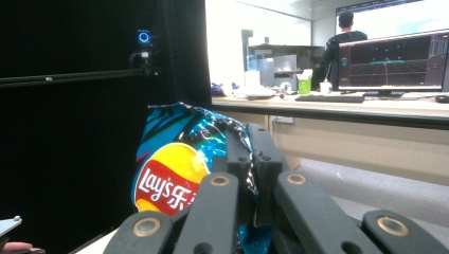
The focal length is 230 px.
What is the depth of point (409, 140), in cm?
126.9
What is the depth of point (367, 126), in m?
1.38
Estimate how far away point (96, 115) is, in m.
1.26
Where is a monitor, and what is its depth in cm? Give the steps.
Pixel: (398, 64)
Edge pixels: (392, 37), (396, 91)
Size in the image = √((396 − 392)² + (91 − 37)²) = 54 px
Physical size ≈ 35.2 cm
Depth = focal length × physical size ÷ size in the image = 230 × 35.2 ÷ 54 = 149.9 cm
